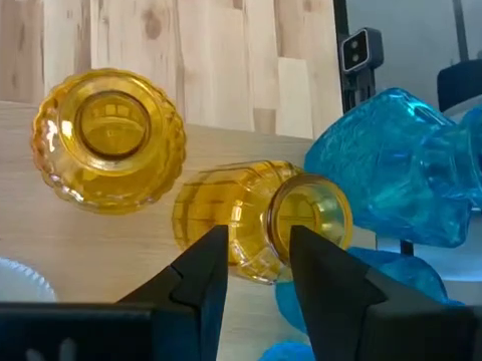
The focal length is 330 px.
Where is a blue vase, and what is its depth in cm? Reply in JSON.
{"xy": [418, 164], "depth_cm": 15.0}
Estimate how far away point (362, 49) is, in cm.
41.1
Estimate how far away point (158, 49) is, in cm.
36.5
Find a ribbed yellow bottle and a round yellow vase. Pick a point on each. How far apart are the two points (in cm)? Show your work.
Ribbed yellow bottle: pixel (256, 223), depth ≈ 11.4 cm
Round yellow vase: pixel (107, 139), depth ≈ 11.1 cm
Difference in the image plane ≈ 5.8 cm
Depth difference = 11.4 − 11.1 = 0.3 cm
Straight-line distance = √(difference in the image plane² + depth difference²) = √(5.8² + 0.3²) = 5.8 cm
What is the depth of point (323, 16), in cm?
44.7
